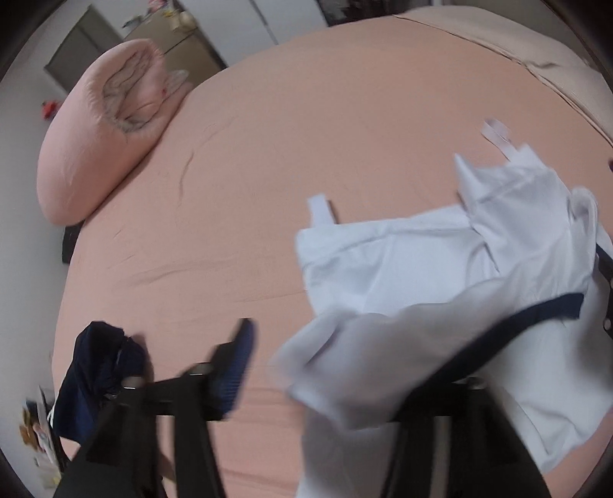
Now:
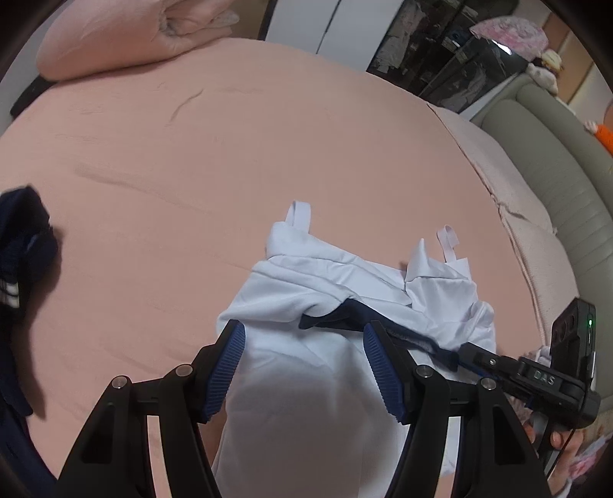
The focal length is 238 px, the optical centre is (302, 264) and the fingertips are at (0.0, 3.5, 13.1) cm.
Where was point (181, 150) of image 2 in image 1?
[198, 216]
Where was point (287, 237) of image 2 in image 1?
[311, 243]
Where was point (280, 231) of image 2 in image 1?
[303, 241]
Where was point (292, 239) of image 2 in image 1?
[317, 241]
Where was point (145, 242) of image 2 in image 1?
[201, 313]
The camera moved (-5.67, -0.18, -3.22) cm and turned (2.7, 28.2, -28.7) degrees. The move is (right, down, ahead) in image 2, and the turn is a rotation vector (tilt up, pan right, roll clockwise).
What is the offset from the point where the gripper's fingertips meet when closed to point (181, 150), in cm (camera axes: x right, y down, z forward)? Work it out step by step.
In image 1: (198, 216)
Lens distortion: too large to triangulate
Depth by eye ~ 21.9 cm
Right of the camera ~ -13.5 cm
Down from the camera ~ -12.7 cm
From the fingertips = (right, down, depth) - fingertips = (-13.5, -12.7, 21.9) - (0.0, 3.5, 13.1) = (-13.5, -16.2, 8.8) cm
Is that point where the fingertips would close? no
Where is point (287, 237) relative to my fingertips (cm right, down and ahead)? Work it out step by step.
In image 1: (311, 243)
Lens distortion: small
With the camera's turn undone = (311, 243) rotated by (-2.7, -28.2, 28.7) degrees = (199, 229)
Disparity in x = 199 - 287 = -88 px
Pixels from centre = 199 - 302 = -103 px
Depth = (focal length * move right - pixels from centre * move ahead) / disparity = (238 * (-5.67) - (-103) * (-3.22)) / (-88) = (-1349.46 - 331.66) / (-88) = -1681.12 / (-88) = 19.1 cm
Right of the camera = (x - centre x) * depth / focal length = (287 - 302) * 19.1 / 238 = -1.2 cm
Down from the camera = (y - centre y) * depth / focal length = (237 - 264) * 19.1 / 238 = -2.2 cm
From the fingertips = (right, down, depth) - fingertips = (-1.2, -2.2, 19.1) - (0.0, 3.5, 13.1) = (-1.2, -5.7, 6.0) cm
Is that point where the fingertips would close? no
